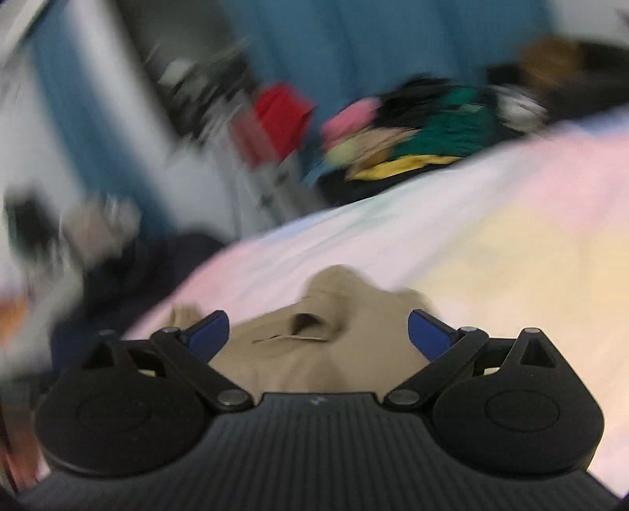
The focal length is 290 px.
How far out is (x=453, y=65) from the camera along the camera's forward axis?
1.062 metres

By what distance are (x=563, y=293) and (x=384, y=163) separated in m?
0.829

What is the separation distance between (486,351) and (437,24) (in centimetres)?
143.5

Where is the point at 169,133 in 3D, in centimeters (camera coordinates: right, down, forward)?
(-87.2, -63.9, 145.9)

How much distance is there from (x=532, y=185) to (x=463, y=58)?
1.178 m

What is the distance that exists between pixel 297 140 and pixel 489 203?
890mm

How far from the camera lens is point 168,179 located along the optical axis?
156.6cm

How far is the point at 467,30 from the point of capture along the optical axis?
95.3cm

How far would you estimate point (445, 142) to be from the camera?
846 mm

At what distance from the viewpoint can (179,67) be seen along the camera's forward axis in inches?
30.58

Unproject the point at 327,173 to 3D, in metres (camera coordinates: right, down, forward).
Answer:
(0.032, -0.272, 1.108)

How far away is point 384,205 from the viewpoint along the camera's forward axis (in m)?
0.391

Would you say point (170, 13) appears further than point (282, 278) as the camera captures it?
Yes

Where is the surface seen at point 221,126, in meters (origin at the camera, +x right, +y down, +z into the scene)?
(-0.309, -0.373, 0.844)

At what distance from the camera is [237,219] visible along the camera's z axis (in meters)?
1.681

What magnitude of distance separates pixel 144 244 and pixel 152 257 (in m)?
0.029

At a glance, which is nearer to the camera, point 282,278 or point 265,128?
point 282,278

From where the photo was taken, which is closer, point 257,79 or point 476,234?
point 476,234

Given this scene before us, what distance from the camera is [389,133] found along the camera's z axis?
952 millimetres

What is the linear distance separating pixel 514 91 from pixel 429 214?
1046 mm

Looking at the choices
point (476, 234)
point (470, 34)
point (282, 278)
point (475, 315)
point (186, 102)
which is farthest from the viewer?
point (470, 34)

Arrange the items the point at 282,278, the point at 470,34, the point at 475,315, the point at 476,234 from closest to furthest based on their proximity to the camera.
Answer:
1. the point at 475,315
2. the point at 476,234
3. the point at 282,278
4. the point at 470,34

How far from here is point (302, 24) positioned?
3.291 feet
